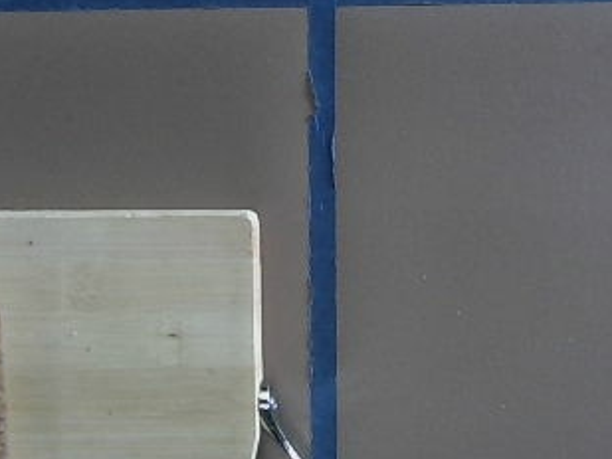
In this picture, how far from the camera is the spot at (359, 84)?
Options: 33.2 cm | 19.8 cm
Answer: 33.2 cm
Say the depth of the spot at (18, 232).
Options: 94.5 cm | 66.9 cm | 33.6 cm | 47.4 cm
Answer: 33.6 cm
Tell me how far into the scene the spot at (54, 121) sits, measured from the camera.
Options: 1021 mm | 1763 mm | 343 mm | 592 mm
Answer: 343 mm
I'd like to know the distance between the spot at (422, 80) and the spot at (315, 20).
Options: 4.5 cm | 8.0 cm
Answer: 4.5 cm
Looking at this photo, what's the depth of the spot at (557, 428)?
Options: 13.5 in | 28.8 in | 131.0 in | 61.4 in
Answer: 13.5 in
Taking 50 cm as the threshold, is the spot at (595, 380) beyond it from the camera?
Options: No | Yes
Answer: No
